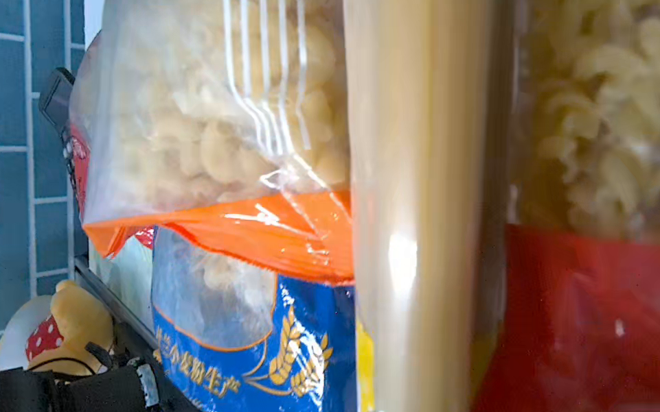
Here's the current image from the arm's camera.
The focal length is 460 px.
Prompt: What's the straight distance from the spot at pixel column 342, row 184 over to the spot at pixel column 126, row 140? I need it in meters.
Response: Somewhere around 0.113m.

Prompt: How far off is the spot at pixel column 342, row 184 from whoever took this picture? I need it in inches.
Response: Roughly 5.7in.

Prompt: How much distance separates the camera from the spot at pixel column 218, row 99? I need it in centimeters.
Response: The depth is 16.2cm.

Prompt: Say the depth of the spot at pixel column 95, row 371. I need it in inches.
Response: Its depth is about 21.0in.

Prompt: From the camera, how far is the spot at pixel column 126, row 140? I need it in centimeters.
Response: The camera is 21.3cm from the spot at pixel column 126, row 140.

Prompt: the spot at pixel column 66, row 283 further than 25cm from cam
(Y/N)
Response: Y

